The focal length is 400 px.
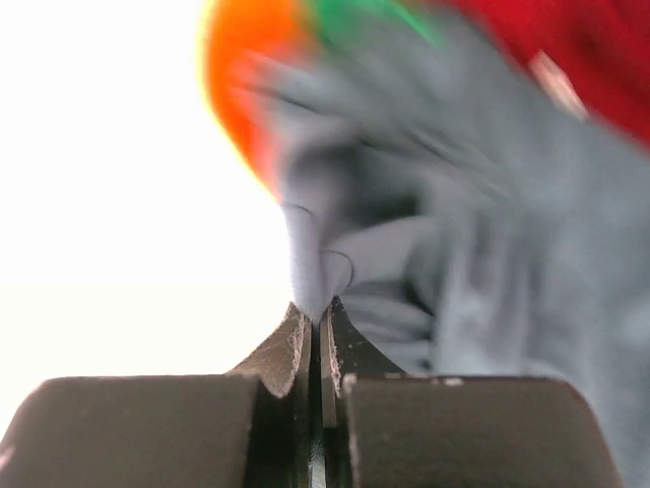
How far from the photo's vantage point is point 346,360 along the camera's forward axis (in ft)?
0.28

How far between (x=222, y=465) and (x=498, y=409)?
0.073ft

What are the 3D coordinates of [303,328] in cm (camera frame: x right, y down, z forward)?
(-0.5, 2.2, 10.7)

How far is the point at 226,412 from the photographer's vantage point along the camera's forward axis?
32mm

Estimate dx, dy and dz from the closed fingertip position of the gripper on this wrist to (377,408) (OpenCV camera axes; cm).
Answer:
(0.6, -0.7, -11.7)

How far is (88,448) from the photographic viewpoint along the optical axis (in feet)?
0.10

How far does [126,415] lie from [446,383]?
0.087 feet

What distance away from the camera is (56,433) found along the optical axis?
0.03m

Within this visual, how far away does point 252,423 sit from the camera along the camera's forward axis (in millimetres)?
36

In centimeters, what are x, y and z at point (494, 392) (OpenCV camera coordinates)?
(1.4, 1.2, 3.3)

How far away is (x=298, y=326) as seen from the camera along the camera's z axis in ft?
0.35

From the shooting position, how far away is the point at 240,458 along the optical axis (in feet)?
0.11

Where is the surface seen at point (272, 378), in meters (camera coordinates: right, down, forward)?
(-0.009, 0.025, 0.074)

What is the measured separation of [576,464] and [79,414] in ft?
0.13

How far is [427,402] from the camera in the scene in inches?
1.28

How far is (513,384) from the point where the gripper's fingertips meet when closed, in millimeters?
117

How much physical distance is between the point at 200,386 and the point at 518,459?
0.085 ft

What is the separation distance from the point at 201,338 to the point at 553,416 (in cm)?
35.6

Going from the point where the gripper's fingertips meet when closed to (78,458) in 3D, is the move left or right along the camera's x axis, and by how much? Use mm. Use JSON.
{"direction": "left", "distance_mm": 17}

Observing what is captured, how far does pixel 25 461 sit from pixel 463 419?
0.111ft

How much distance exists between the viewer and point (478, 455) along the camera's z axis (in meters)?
0.03
